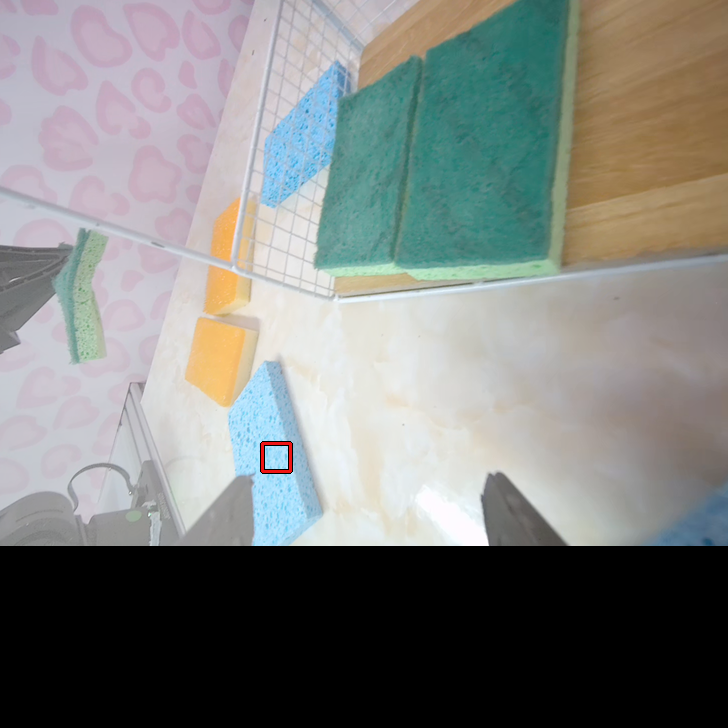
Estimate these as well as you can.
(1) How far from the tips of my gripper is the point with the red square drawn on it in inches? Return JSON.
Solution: {"value_in": 6.8}
